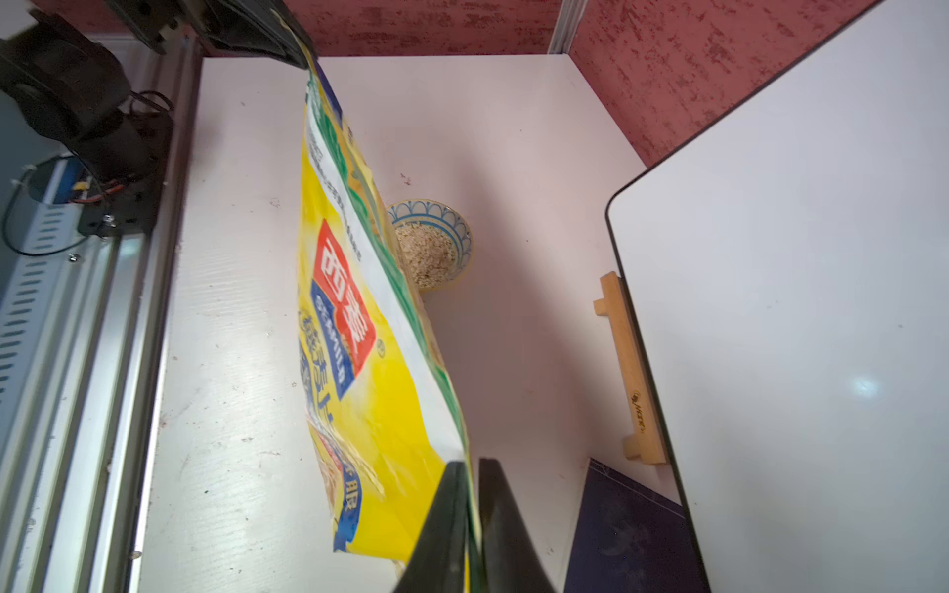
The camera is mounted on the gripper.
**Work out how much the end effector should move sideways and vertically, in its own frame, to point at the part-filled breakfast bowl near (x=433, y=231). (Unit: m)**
left: 0.047, down: 0.035

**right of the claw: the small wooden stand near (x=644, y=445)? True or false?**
true

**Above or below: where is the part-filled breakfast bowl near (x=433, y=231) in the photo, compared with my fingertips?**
above

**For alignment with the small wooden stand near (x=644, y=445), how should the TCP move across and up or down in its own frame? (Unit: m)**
right: 0.163, down: 0.173

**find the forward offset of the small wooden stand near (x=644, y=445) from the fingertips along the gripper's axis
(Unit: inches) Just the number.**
6.2

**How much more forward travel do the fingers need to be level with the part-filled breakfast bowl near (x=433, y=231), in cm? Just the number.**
33.6

